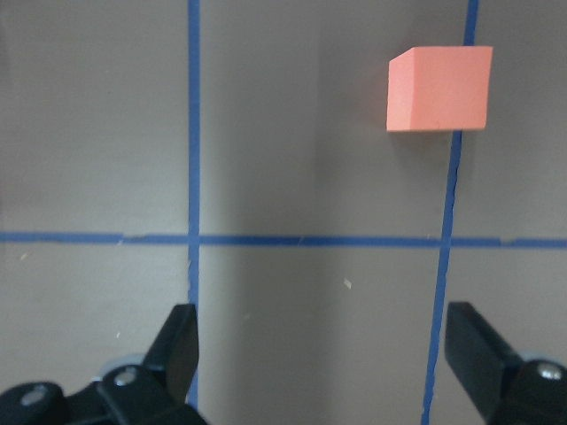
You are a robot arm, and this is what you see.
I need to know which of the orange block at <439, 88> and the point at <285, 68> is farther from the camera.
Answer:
The point at <285, 68>.
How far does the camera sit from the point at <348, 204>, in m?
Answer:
0.388m.
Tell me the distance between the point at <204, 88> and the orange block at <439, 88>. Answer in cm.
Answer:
19.5cm.
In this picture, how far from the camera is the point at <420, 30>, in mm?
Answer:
364mm.
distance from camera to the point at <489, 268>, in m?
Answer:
0.408m.
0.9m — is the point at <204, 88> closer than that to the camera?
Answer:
Yes.
